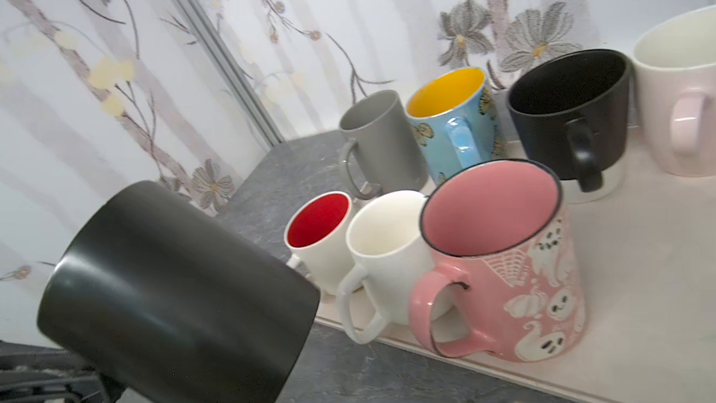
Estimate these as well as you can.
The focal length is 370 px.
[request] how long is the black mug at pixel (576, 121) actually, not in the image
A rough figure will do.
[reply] About 121 mm
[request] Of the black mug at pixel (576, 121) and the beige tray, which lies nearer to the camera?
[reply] The beige tray
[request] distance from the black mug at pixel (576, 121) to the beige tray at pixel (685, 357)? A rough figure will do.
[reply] About 164 mm
